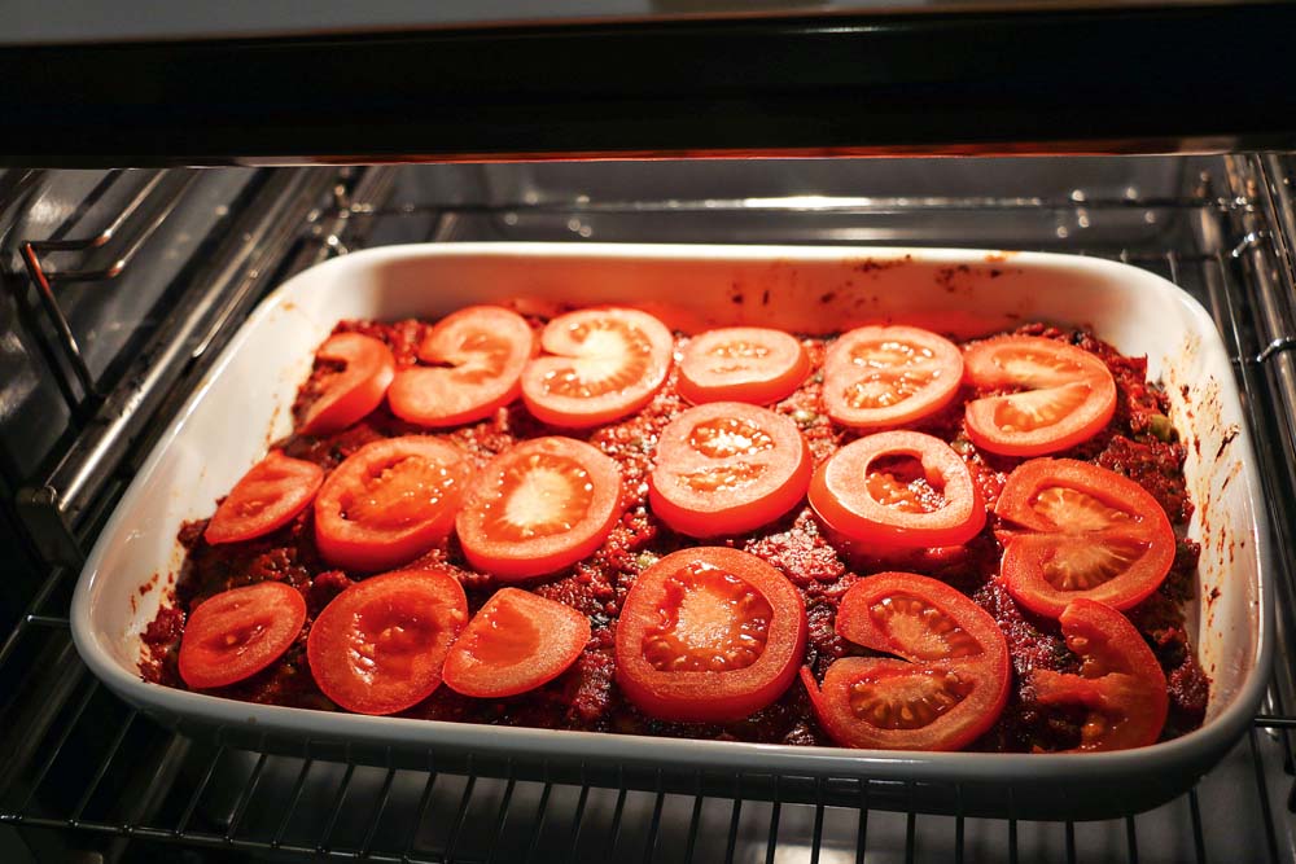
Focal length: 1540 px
How wide is the tomato slice near 925,674 from the gripper's point of view? A rough figure will do. Answer in a sentence.
=> Measured across, the tomato slice near 925,674 comes to 2 inches.
If I'm looking through this camera, how far away is the tomato slice near 925,674? A rough figure will do. Answer in a sentence.
=> The tomato slice near 925,674 appears at a camera distance of 17 inches.
